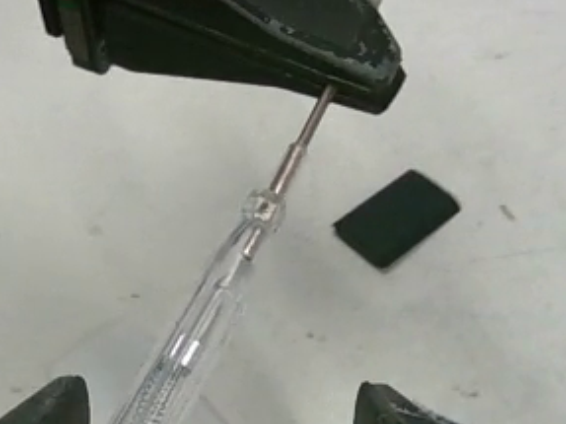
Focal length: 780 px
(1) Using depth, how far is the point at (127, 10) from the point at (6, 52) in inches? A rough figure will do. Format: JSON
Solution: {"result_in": 15}
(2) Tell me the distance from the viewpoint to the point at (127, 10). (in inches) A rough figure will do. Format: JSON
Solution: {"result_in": 8}
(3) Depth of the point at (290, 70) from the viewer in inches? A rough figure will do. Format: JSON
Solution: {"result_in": 8}
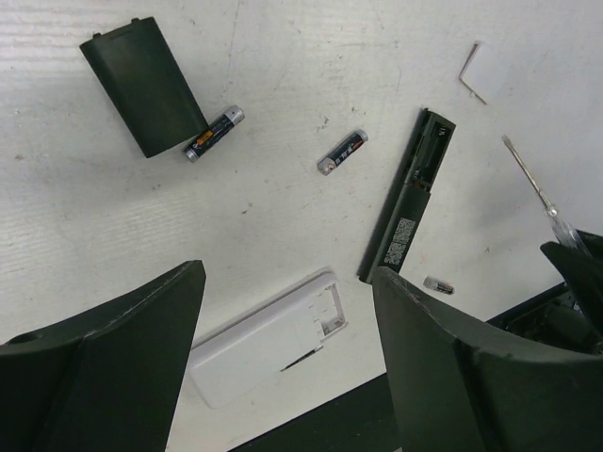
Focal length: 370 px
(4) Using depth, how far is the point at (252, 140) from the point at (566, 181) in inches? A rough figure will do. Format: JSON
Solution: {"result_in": 16}
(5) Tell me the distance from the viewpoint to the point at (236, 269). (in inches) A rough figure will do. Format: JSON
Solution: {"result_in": 10}
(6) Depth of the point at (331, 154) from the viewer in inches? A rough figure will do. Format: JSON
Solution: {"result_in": 10}
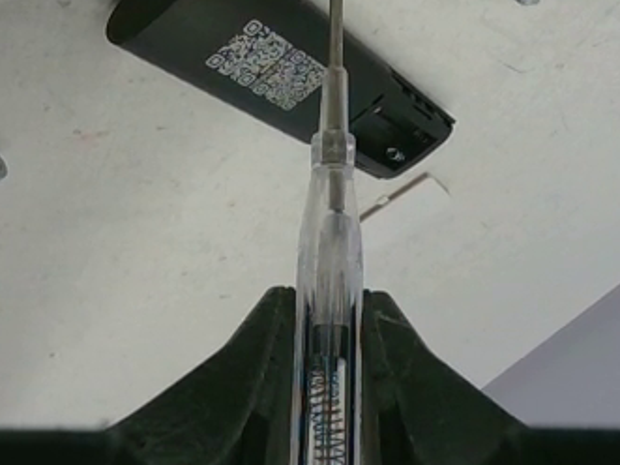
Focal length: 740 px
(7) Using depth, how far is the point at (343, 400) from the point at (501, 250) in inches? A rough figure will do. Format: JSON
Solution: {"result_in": 15}
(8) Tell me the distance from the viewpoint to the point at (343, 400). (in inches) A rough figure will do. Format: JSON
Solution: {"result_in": 5}
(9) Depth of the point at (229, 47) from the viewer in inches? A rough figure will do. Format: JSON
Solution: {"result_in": 8}
